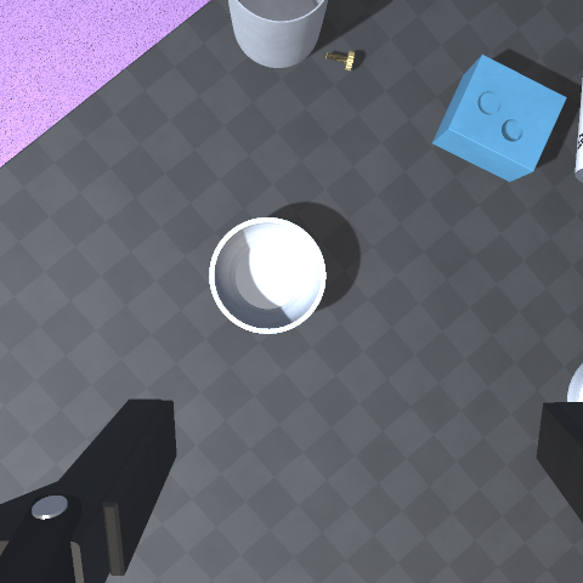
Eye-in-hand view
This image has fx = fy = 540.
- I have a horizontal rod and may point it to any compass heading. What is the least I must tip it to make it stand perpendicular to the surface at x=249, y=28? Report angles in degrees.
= 1
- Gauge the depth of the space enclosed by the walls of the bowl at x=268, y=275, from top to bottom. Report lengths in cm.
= 3.2
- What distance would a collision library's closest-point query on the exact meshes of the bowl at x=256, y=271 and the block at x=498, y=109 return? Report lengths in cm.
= 13.3
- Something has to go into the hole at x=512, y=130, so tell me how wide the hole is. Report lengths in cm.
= 1.7
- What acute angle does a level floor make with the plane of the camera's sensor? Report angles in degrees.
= 3
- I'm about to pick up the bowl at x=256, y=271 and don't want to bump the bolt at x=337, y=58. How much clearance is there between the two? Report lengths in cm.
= 13.9
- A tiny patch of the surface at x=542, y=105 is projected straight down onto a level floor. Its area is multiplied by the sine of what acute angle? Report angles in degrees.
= 90
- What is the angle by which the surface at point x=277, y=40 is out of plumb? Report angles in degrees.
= 1
